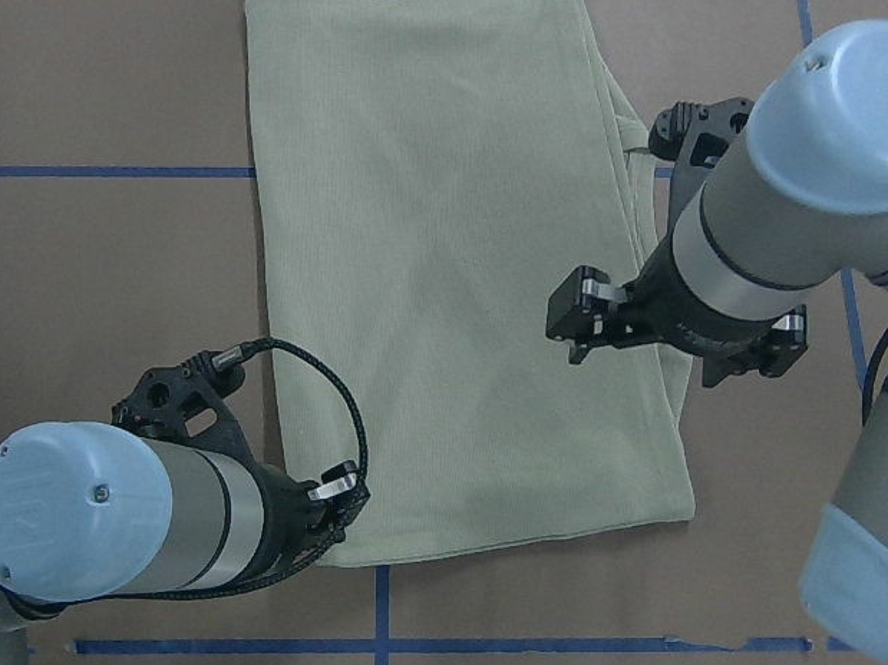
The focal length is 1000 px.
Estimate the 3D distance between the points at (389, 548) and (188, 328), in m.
0.258
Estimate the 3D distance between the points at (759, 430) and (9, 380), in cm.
61.7
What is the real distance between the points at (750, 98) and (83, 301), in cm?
62.9
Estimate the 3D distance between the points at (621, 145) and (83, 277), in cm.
48.6
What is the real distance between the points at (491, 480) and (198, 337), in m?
0.272
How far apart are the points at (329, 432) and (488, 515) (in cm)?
14.0
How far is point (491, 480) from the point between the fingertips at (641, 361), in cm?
17.1
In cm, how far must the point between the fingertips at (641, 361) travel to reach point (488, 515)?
18.7
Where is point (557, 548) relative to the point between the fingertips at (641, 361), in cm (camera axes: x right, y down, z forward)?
-4.2, 15.3, 10.4
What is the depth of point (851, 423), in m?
0.823
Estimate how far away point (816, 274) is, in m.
0.465
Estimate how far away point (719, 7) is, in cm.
97.1
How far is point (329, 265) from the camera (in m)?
0.851
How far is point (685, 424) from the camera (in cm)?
82.0
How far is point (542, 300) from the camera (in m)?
0.854
